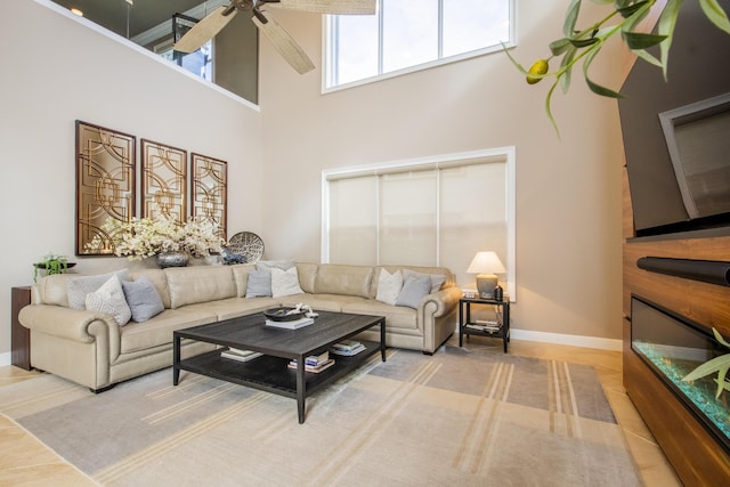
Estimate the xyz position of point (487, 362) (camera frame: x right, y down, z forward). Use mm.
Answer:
(1128, 1091, 3230)

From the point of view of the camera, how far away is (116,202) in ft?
12.7

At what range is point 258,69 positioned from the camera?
5.91 m

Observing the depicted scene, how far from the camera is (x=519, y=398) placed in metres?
2.47

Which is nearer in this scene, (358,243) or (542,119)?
(542,119)

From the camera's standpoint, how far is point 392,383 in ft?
8.87

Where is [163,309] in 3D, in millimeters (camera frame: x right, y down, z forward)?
(-1893, 622, 3303)

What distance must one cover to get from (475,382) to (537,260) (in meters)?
1.86

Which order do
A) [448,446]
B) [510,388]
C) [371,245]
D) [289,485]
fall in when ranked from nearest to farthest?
[289,485] < [448,446] < [510,388] < [371,245]

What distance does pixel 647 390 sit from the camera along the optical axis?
202 centimetres

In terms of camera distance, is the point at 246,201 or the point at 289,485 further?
the point at 246,201

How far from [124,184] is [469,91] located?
13.7 feet

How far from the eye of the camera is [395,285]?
3939mm

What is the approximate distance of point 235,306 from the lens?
3.69 metres

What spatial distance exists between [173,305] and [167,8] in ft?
15.3

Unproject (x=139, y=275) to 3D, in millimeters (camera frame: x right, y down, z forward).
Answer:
(-2152, 305, 3355)

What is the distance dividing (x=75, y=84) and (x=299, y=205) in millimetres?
2906

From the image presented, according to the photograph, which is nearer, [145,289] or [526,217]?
[145,289]

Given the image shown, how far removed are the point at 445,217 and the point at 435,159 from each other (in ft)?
2.47

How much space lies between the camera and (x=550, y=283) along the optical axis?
3896 mm

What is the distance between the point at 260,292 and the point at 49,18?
134 inches

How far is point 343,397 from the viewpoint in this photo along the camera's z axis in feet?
8.07

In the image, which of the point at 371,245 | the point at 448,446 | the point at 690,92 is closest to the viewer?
the point at 690,92
